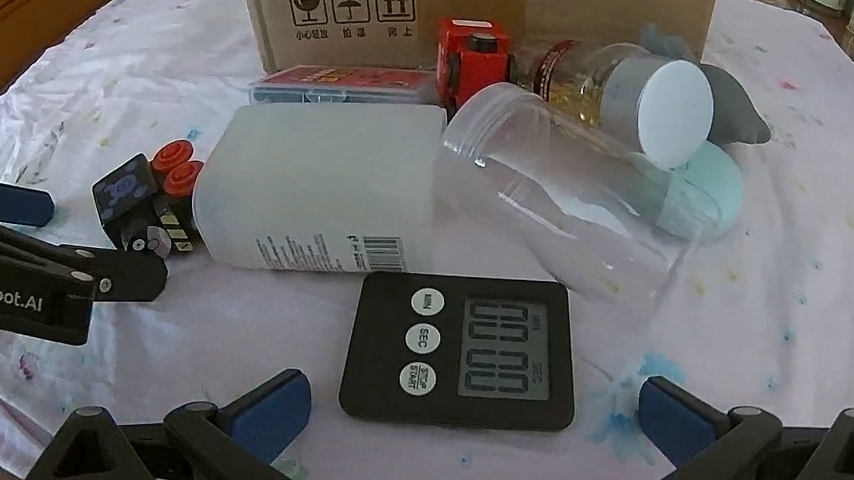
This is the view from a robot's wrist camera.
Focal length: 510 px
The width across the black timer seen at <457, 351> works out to 68 millimeters.
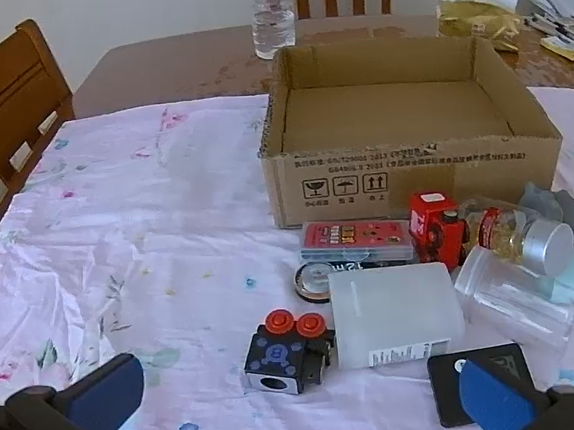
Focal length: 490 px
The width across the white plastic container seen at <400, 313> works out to 82 millimeters.
